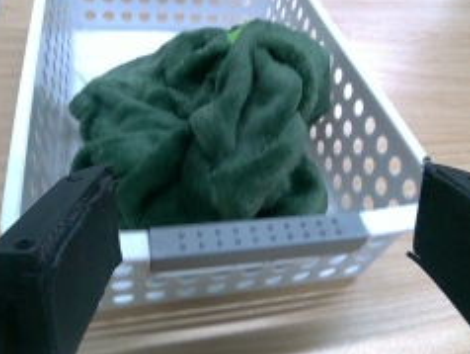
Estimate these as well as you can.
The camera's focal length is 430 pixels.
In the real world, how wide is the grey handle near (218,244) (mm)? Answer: 14 mm
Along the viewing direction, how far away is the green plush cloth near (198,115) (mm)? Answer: 189 mm
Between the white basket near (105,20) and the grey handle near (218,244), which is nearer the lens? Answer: The grey handle
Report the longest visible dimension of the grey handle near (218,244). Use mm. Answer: 79 mm
